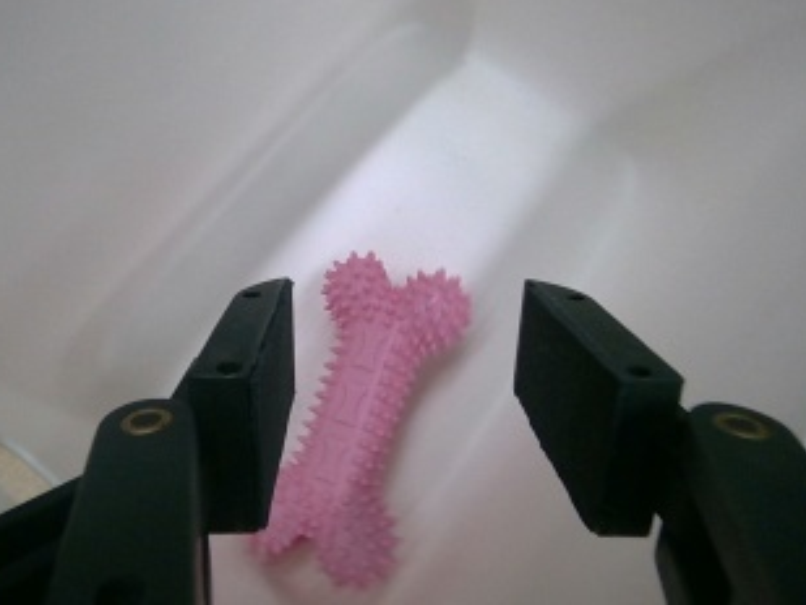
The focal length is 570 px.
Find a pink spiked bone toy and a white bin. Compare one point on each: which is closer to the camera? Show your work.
Pink spiked bone toy: pixel (400, 324), depth ≈ 21.1 cm
White bin: pixel (100, 149), depth ≈ 18.3 cm
Compare the depths: 18.3 < 21.1
Closer: white bin
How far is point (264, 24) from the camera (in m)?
0.212
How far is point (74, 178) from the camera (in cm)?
18.1
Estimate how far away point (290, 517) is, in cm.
19.2
